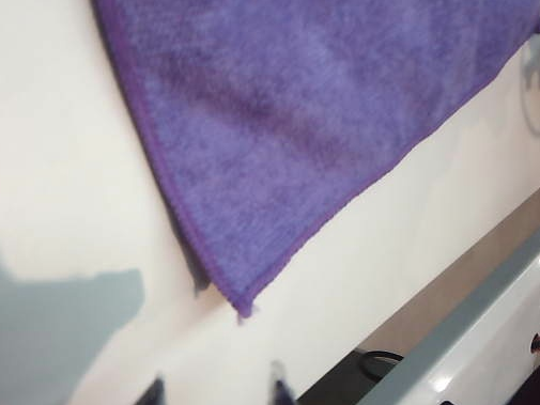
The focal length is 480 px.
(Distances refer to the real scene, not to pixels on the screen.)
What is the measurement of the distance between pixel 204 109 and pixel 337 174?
0.227ft

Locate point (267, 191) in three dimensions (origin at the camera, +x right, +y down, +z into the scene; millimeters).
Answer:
(-1, -4, 169)

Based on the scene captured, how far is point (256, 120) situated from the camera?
0.517ft

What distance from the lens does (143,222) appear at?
13.9cm

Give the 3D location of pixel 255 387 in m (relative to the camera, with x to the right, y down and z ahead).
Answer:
(-0.006, 0.071, 0.186)

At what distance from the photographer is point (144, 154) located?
0.136 metres

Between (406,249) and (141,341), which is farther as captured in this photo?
(406,249)

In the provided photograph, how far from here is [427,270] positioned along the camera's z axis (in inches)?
10.77

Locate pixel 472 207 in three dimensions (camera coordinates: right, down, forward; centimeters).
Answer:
(12.5, 0.3, 30.2)

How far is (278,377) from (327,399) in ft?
0.226

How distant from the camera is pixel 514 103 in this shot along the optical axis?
0.320 metres

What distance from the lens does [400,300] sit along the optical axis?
25.9 centimetres

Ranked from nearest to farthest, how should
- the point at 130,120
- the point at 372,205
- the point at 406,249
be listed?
the point at 130,120 < the point at 372,205 < the point at 406,249

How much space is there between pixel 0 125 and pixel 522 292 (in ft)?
1.404

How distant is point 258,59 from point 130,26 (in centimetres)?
4.0

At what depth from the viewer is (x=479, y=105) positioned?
28.4cm

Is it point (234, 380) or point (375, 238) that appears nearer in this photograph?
point (234, 380)

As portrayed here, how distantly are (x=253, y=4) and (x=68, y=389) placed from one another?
0.394ft

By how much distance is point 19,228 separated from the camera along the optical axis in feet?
0.380

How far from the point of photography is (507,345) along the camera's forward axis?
0.407 m

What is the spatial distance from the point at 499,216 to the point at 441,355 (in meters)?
0.104

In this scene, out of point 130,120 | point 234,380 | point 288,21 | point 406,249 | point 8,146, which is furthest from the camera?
point 406,249
